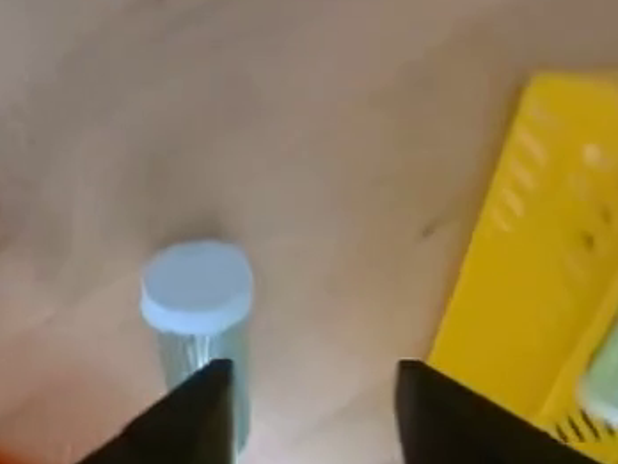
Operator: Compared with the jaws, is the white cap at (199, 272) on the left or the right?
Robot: Measured against the claw, the white cap at (199, 272) lies left.
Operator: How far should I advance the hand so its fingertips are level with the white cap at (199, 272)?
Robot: To be level with the white cap at (199, 272), the gripper must still advance 4.8 centimeters.
